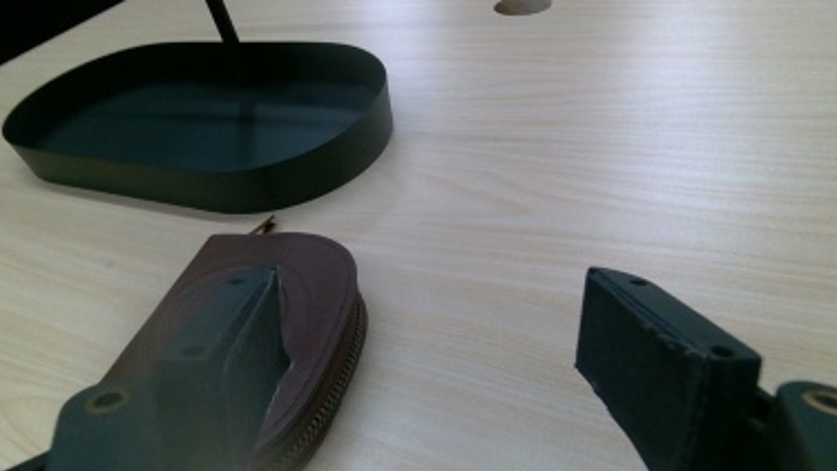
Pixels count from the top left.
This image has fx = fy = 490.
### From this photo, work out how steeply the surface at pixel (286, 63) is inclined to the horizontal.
roughly 80°

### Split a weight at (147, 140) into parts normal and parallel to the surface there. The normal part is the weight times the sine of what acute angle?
roughly 89°

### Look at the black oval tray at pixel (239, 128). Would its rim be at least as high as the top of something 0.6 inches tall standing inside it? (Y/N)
Y

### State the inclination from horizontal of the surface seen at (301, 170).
roughly 90°

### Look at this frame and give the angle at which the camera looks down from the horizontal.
roughly 43°

